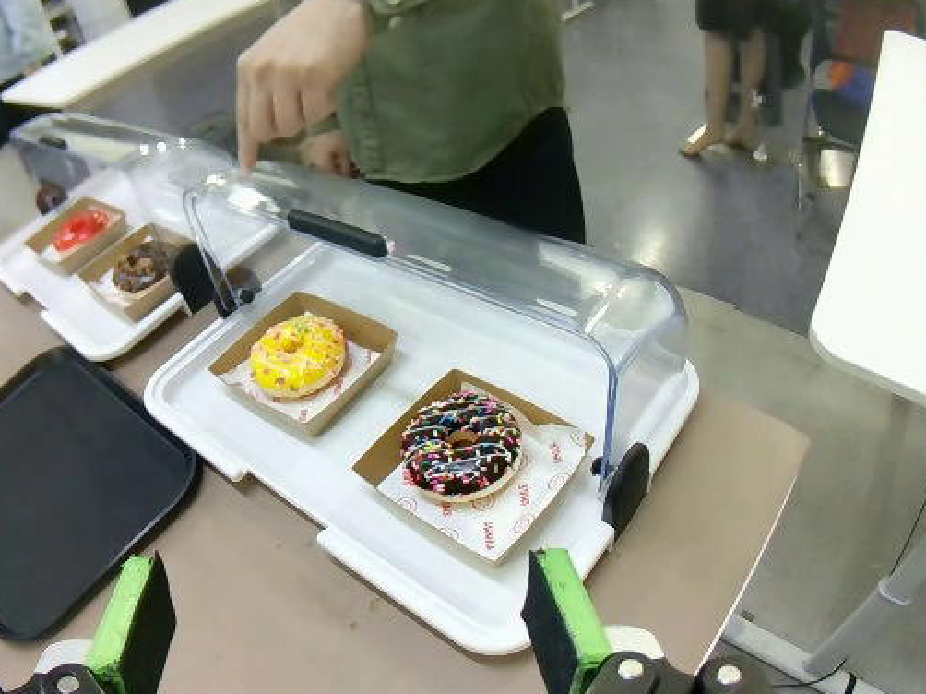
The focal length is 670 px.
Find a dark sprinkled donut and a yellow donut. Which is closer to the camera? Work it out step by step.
Dark sprinkled donut: pixel (460, 445), depth ≈ 50.8 cm
Yellow donut: pixel (297, 357), depth ≈ 60.4 cm
Depths: 50.8 < 60.4
Answer: dark sprinkled donut
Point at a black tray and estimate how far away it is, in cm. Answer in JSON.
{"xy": [59, 477], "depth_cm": 61.4}
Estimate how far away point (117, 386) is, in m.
0.68
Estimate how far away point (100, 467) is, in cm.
61.0
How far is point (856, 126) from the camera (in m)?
1.55
